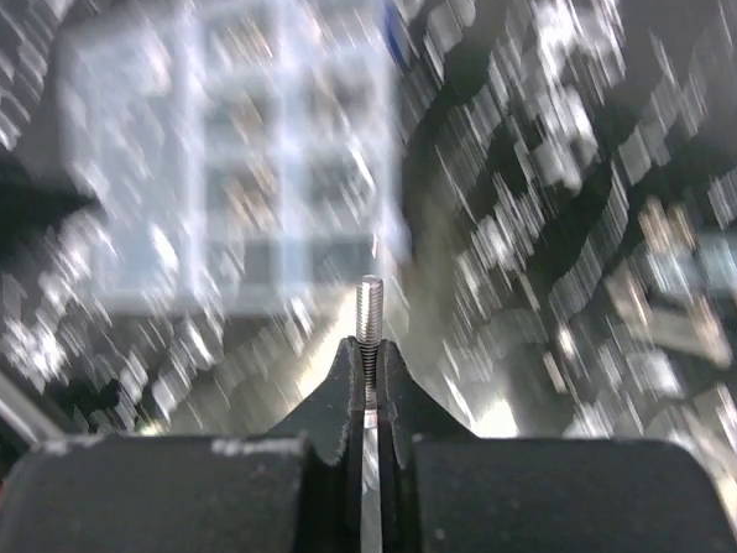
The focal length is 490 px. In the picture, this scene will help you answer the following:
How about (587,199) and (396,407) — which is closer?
(396,407)

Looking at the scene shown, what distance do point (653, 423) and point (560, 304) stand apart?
8.1 centimetres

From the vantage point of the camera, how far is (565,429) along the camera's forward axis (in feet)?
0.90

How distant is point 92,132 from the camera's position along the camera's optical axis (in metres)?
0.40

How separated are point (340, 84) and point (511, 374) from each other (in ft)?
0.70

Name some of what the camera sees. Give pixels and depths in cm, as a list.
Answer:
- single screw (370, 311): 13.1 cm
- organiser box (224, 160): 35.3 cm

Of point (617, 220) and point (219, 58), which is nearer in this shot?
point (617, 220)

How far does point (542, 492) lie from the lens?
0.100 ft

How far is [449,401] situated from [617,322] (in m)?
0.11

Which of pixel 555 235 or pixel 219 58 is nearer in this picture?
pixel 555 235

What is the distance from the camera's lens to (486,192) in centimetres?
29.0

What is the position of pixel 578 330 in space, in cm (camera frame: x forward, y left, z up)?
(27.3, -12.0, -3.1)

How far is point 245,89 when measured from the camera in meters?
0.35

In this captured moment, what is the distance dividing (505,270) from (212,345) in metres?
0.22

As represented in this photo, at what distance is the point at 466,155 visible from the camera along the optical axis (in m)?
0.29

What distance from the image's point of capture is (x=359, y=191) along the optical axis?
0.32 meters

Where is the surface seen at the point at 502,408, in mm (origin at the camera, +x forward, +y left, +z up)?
(288, -81, -80)

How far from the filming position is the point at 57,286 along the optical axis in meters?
0.41
